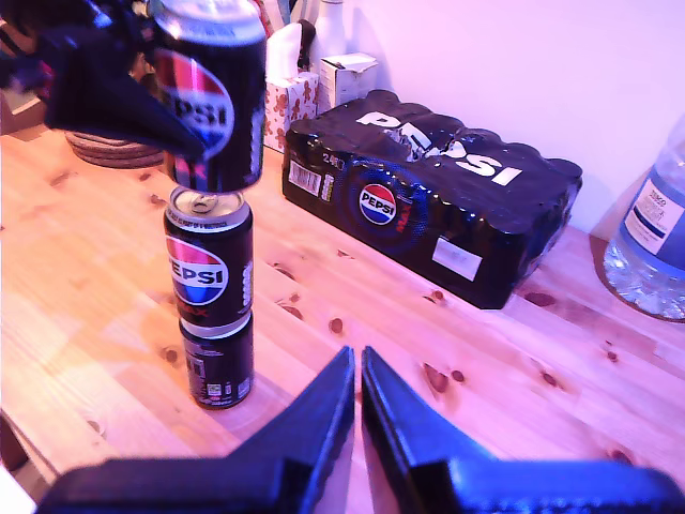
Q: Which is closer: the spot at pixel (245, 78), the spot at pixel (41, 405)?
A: The spot at pixel (245, 78) is closest.
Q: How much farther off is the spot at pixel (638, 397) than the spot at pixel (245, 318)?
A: Approximately 4.9 inches.
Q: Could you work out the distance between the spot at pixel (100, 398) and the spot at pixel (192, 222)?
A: I'd say 9.8 inches.
